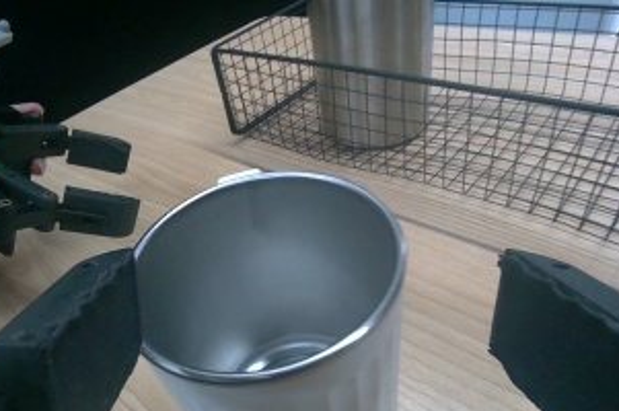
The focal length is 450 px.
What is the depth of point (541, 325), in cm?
7.6
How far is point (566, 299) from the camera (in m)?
0.071
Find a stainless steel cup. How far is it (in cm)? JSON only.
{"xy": [369, 33], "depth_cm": 29.9}
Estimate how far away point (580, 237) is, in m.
0.248
